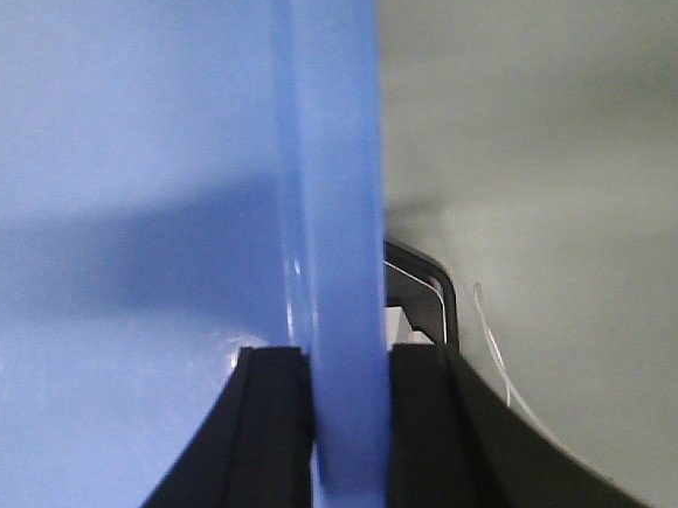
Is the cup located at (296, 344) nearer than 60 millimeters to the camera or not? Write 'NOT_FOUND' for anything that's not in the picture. NOT_FOUND
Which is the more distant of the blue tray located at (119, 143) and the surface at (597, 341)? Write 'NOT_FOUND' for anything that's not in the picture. the surface at (597, 341)
